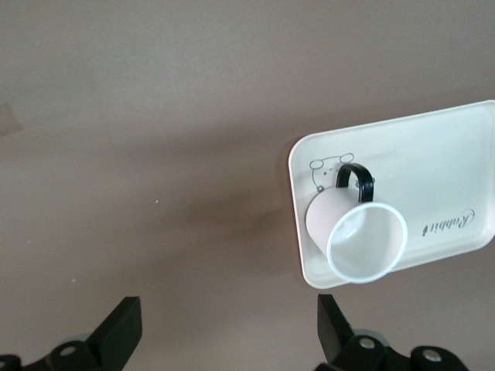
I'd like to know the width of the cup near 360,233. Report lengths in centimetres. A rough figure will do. 8 centimetres
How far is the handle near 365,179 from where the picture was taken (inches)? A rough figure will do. 13 inches
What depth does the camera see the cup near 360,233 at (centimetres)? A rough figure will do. 41 centimetres
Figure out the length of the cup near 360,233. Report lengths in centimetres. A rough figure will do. 12 centimetres
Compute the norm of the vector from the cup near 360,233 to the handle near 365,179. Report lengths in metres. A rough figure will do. 0.12 metres
